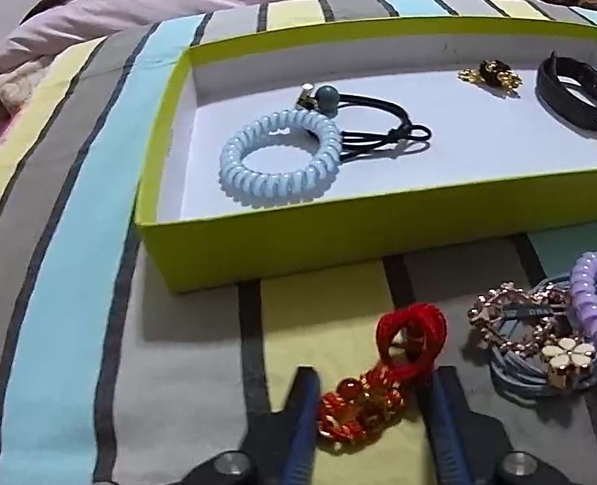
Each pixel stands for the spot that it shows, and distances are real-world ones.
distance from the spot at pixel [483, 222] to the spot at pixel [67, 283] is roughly 16.7 cm
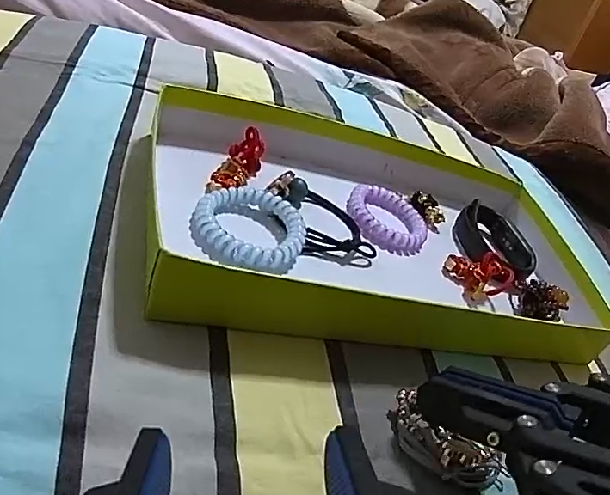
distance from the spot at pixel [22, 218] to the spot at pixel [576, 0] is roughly 239.7 cm
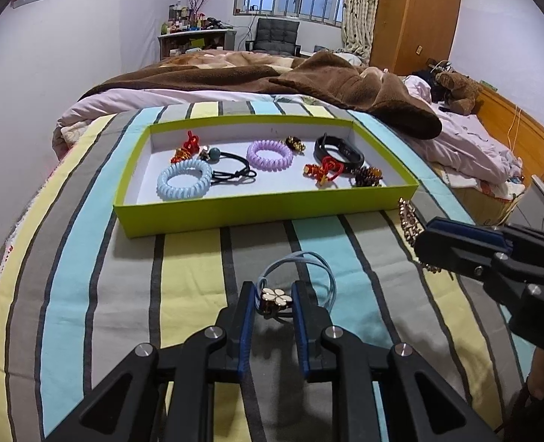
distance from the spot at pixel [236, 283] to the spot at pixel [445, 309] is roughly 17.4 cm
